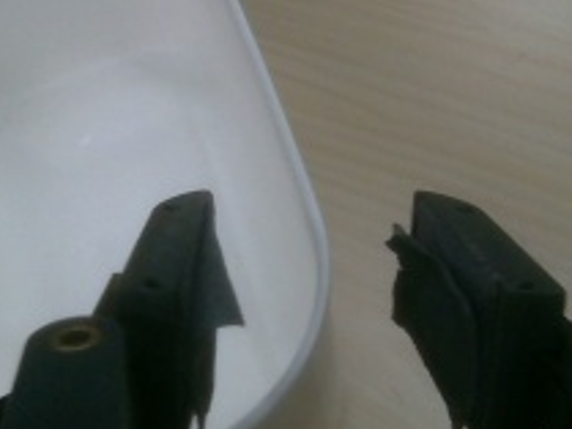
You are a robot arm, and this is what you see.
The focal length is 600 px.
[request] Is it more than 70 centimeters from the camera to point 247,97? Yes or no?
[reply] no
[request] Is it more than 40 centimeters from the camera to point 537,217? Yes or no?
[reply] no
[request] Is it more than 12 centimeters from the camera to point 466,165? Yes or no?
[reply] yes
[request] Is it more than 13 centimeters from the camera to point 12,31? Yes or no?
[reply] yes
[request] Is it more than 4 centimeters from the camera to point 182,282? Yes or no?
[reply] yes
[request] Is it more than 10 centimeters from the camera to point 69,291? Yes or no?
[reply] yes
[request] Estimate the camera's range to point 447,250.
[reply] about 8.7 centimeters
